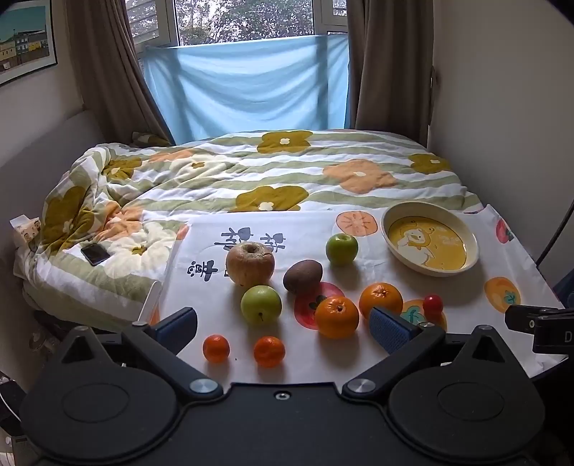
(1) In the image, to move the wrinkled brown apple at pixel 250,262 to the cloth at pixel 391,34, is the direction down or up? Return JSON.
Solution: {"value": "up"}
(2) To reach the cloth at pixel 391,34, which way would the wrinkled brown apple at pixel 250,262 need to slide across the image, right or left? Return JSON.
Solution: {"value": "right"}
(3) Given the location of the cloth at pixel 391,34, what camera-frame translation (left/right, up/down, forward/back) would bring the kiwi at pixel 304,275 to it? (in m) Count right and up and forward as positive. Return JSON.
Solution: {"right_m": 0.581, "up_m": 1.240, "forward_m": 0.656}
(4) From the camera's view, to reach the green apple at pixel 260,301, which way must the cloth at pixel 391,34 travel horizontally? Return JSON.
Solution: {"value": "left"}
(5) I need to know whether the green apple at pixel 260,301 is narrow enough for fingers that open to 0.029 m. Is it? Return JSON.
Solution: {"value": false}
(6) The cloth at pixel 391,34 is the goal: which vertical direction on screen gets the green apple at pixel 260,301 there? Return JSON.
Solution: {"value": "up"}
